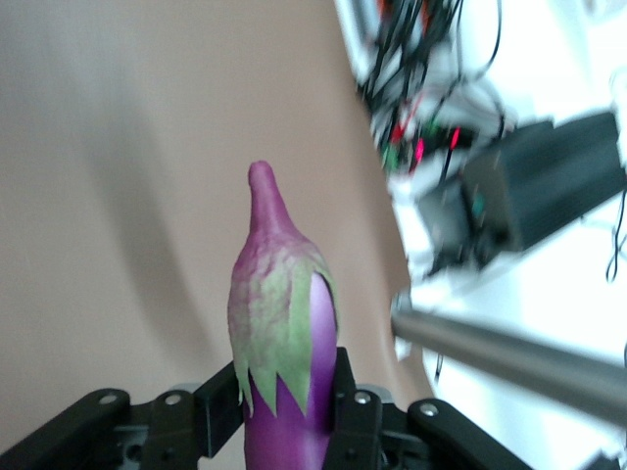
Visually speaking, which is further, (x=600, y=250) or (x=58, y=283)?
(x=600, y=250)

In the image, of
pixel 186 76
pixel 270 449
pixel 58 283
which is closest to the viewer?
pixel 270 449

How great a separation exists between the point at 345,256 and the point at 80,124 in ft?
0.951

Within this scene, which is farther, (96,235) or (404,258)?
(404,258)

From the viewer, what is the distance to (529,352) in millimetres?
282

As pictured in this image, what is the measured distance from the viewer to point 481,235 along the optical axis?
16.27 inches

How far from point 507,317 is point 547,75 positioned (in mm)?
361

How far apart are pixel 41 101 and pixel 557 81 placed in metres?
0.659

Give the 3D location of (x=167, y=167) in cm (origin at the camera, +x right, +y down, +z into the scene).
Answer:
(-14.1, -6.7, 35.7)

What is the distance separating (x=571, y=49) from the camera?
0.583m

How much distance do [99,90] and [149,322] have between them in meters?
0.213

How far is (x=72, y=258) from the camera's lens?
12.77 inches

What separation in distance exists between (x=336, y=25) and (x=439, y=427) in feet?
1.455

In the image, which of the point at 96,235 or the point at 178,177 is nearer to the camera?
the point at 96,235

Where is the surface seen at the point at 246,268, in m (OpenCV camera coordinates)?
(-0.023, 0.010, 0.123)

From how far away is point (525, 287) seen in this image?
1.825ft

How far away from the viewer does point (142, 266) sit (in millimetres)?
349

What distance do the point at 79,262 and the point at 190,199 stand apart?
110 millimetres

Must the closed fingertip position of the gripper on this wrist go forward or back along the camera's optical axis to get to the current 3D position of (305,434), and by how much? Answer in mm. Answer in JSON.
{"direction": "back", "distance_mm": 47}

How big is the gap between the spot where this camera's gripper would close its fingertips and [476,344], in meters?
0.227

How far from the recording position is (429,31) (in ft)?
1.511

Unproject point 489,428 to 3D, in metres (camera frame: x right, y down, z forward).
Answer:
(0.247, 0.270, 0.537)

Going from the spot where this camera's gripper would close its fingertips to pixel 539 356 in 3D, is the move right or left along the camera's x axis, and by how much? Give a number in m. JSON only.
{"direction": "right", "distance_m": 0.170}

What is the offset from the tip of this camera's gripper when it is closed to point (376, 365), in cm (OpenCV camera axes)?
(8.4, 9.3, 30.1)

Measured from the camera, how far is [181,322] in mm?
365

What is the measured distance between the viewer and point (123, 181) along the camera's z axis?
1.118 feet

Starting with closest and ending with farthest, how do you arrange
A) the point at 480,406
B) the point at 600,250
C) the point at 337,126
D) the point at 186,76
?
the point at 186,76 → the point at 337,126 → the point at 480,406 → the point at 600,250
